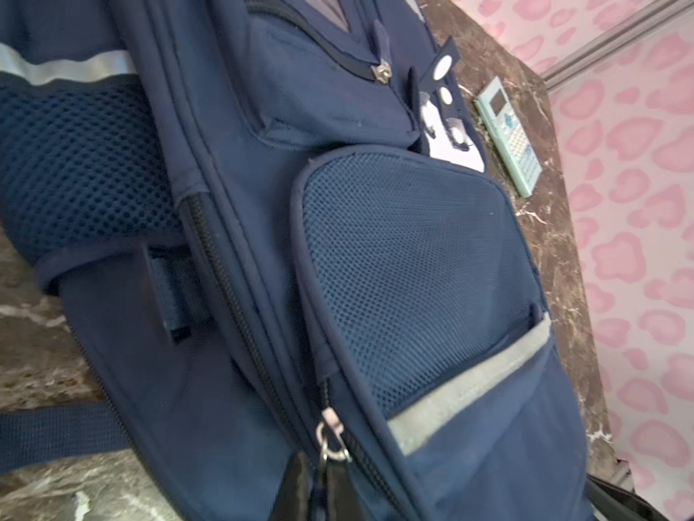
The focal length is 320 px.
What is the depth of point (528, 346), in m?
0.181
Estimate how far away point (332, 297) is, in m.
0.117
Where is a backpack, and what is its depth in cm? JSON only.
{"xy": [253, 212], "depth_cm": 11.7}
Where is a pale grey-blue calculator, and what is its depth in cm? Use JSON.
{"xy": [492, 102], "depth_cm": 46.7}
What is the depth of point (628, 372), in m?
0.609
